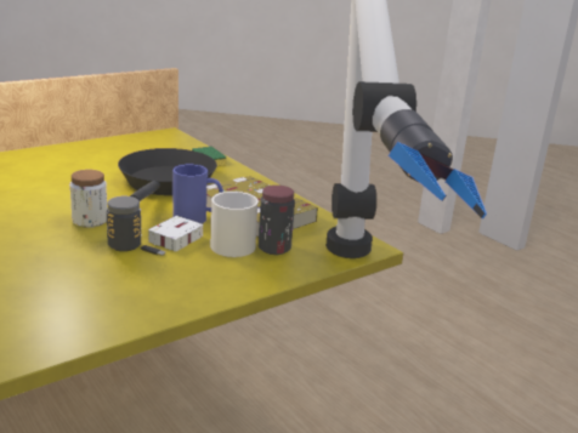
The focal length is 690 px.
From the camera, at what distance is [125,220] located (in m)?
1.310

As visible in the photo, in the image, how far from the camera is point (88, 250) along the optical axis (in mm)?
1337

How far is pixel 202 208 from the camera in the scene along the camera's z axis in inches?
57.78

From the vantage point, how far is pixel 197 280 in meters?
1.259

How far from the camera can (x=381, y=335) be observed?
2379mm

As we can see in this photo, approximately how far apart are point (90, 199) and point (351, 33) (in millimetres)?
615

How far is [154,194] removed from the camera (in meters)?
1.613

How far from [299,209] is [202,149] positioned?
18.21 inches

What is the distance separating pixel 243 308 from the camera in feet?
3.934

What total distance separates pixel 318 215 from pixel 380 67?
58.4 cm

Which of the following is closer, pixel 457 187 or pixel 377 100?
pixel 457 187

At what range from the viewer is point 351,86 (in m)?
1.319

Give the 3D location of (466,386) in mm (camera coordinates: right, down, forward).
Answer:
(553, 528, 2151)

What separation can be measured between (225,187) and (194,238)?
22.5cm

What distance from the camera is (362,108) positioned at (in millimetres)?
972

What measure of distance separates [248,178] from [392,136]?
2.570 ft

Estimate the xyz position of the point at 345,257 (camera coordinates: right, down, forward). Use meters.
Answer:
(0.113, 0.082, 1.380)

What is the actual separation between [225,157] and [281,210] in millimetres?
531

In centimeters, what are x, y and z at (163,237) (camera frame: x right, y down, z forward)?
(-24.8, 4.1, 136.2)
